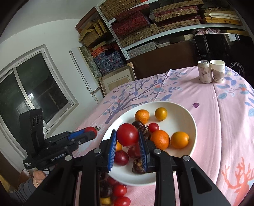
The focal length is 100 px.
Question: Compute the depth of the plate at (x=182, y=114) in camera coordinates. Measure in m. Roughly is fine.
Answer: 0.23m

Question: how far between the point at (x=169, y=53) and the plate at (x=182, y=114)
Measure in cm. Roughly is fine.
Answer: 102cm

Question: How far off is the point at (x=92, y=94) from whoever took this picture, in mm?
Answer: 1532mm

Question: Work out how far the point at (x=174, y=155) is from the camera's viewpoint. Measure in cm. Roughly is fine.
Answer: 17cm

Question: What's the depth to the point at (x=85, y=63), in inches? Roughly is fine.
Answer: 55in

